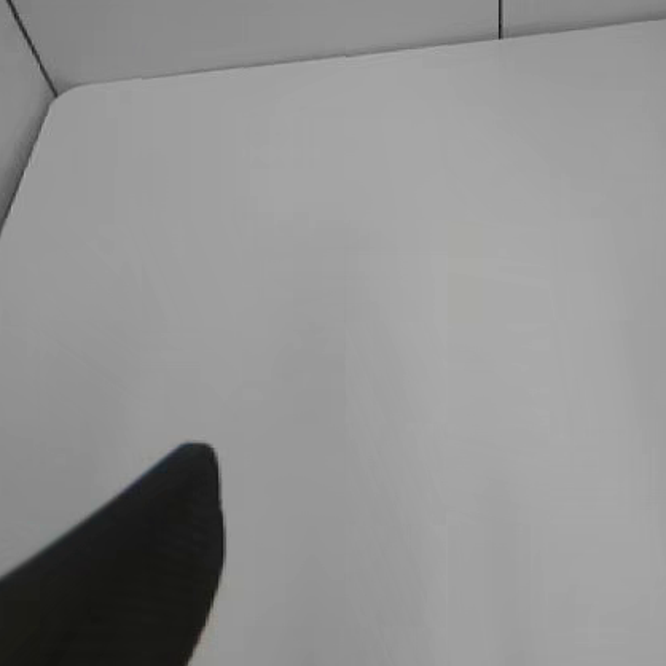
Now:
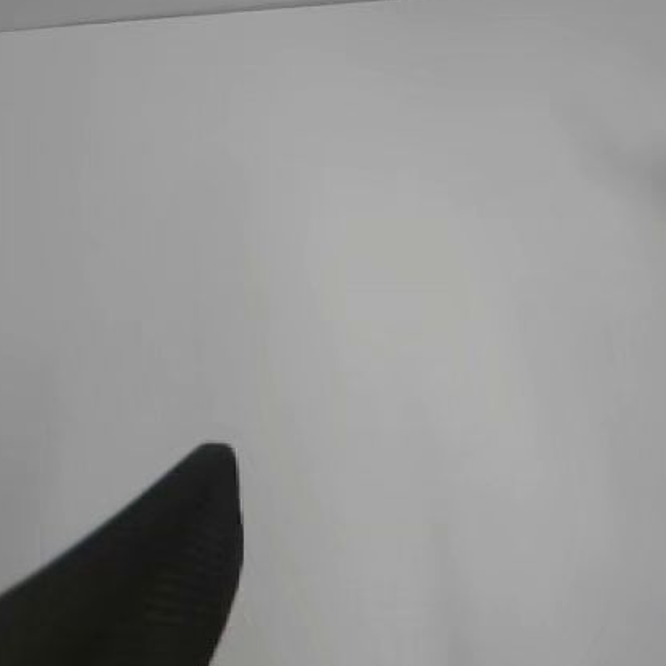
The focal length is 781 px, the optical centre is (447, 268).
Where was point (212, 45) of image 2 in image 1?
[328, 89]
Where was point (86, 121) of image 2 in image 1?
[215, 168]
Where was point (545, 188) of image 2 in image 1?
[656, 239]
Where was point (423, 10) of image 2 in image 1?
[531, 48]
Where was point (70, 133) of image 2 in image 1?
[200, 180]
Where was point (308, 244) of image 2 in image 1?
[420, 295]
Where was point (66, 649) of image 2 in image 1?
on the gripper
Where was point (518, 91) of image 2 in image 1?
[628, 134]
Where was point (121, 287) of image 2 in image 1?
[248, 335]
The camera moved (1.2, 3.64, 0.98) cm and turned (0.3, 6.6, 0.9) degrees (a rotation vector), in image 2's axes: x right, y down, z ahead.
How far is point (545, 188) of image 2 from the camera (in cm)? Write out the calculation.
Same point in image 1: (656, 239)
Lens distortion: small
Corrected for the turn = (656, 239) rotated by (-0.3, -6.6, -0.9) degrees = (562, 241)
Shift in y = 241 - 188 = 53 px
Pixels from centre = 241 - 268 = -27 px
Depth = (focal length * move down - pixels from centre * move ahead) / shift = (781 * 3.64 - (-27) * 0.98) / 53 = (2842.84 - (-26.46)) / 53 = 2869.3 / 53 = 54.1 cm
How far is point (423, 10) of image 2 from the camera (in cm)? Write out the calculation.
Same point in image 1: (531, 48)
Lens distortion: small
Corrected for the turn = (531, 48) rotated by (-0.3, -6.6, -0.9) degrees = (437, 53)
Shift in y = 53 - 10 = 43 px
Pixels from centre = 53 - 268 = -215 px
Depth = (focal length * move down - pixels from centre * move ahead) / shift = (781 * 3.64 - (-215) * 0.98) / 43 = (2842.84 - (-210.7)) / 43 = 3053.54 / 43 = 71.0 cm
